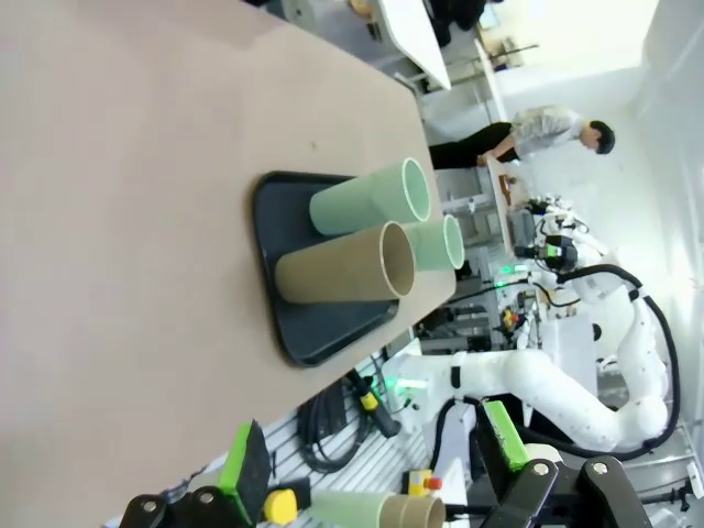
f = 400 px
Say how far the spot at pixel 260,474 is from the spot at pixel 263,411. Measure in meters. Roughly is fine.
0.3 metres
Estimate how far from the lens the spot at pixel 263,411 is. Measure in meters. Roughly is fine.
0.4 metres
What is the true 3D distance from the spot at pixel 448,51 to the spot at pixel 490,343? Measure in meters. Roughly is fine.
3.1 metres
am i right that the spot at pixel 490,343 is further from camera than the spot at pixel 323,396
yes
